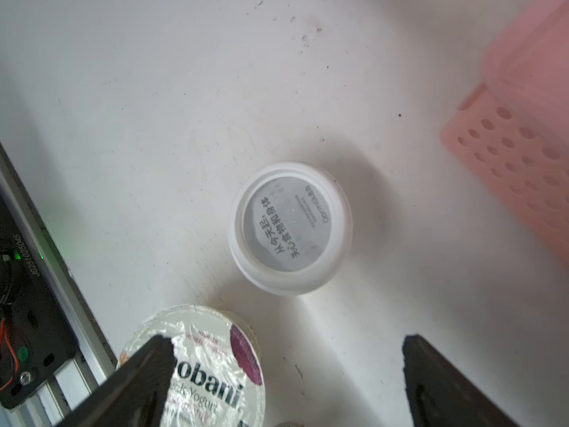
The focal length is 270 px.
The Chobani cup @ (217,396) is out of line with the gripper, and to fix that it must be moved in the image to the right.
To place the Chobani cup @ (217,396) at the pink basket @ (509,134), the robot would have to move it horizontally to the right in the image.
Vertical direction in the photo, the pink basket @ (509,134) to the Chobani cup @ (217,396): down.
